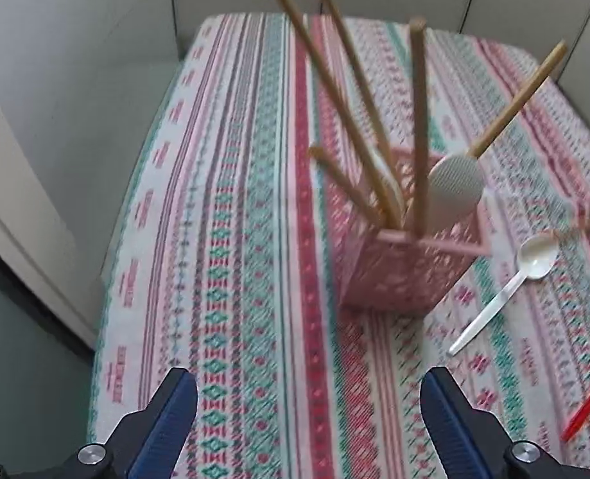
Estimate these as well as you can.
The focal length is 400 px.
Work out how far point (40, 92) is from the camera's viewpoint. I'd estimate 414 millimeters.
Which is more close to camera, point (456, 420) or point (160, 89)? Point (456, 420) is nearer.
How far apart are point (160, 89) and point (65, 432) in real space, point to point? Approximately 842 millimeters.
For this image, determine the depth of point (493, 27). 935 millimeters or so.
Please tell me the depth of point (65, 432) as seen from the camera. Roughly 312 millimeters from the viewpoint.
